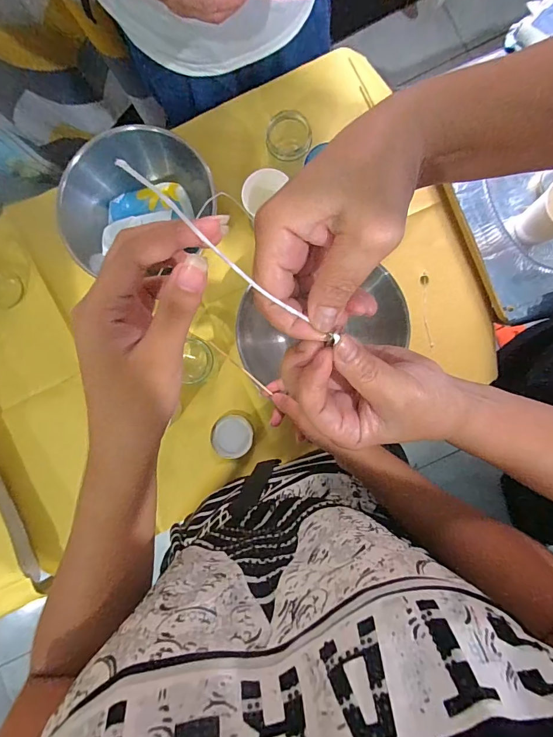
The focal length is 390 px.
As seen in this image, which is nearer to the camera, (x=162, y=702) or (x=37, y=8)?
(x=162, y=702)

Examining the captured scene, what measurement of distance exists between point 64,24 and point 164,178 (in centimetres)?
61.5

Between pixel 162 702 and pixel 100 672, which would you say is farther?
pixel 100 672

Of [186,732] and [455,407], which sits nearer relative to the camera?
[186,732]

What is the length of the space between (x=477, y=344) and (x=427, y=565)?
48.8 centimetres

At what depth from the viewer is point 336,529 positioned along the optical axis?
10.53 inches

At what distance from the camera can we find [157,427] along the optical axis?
207 mm

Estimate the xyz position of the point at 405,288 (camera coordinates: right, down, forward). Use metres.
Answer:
(0.213, -0.132, 0.640)

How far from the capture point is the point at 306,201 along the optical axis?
0.19 metres

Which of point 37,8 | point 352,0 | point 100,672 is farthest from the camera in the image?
point 352,0

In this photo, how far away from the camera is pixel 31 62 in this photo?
3.050ft

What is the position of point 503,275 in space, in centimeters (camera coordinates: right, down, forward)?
(34.5, -14.2, 59.0)

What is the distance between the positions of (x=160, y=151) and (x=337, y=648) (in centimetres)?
59.2

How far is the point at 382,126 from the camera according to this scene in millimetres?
183

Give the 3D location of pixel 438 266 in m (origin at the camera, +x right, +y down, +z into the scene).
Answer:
(0.261, -0.165, 0.624)

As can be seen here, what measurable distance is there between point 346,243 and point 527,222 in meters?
0.52

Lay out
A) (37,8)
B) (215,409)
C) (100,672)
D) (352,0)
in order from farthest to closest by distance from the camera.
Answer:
(352,0), (37,8), (215,409), (100,672)

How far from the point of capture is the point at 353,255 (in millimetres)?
191

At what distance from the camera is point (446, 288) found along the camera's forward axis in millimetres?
626

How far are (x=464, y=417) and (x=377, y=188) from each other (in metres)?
0.17

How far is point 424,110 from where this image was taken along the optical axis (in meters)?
0.19

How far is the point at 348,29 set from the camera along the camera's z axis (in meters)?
1.31

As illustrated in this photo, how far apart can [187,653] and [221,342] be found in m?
0.49
